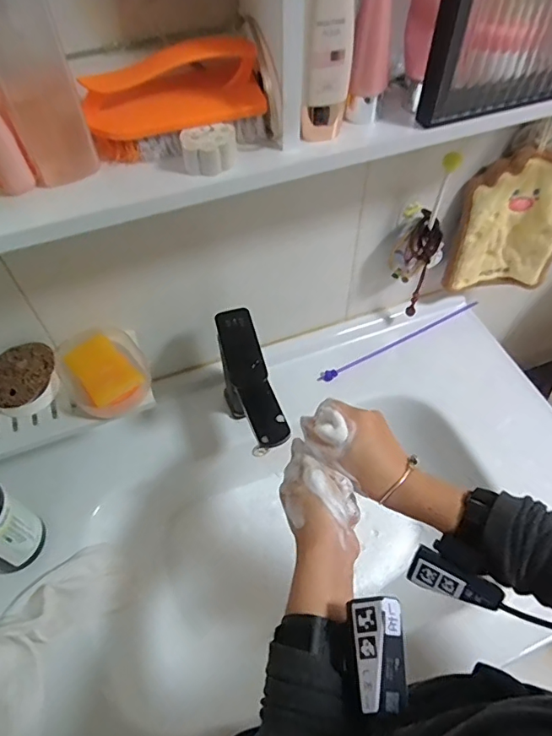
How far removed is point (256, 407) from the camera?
567 millimetres

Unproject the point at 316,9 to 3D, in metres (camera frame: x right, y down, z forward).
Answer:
(0.027, -0.238, 0.327)

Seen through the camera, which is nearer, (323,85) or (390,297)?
(323,85)

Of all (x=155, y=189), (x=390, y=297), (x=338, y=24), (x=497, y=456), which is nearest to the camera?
(x=338, y=24)

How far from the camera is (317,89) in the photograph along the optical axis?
1.212 feet

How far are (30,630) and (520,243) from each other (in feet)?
2.53

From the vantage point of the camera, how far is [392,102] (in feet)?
1.48

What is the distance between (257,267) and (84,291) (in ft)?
0.77

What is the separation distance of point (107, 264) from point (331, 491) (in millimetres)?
400

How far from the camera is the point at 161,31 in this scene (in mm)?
376

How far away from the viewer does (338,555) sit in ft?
1.27

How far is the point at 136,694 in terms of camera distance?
0.53 metres

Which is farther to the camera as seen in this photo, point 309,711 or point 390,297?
point 390,297

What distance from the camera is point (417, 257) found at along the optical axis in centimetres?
64.4

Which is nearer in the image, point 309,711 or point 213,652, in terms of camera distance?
point 309,711

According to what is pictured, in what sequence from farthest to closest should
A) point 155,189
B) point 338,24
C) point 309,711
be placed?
point 155,189
point 338,24
point 309,711

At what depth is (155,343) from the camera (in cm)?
66.8

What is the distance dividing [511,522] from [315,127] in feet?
1.15

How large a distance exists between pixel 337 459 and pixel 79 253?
1.296ft

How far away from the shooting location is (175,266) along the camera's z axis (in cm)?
65.7

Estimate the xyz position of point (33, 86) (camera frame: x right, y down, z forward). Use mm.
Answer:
(-167, -194, 339)

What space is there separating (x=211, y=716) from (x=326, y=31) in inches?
25.50

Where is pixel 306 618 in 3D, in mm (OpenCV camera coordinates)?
(22, 177, 349)
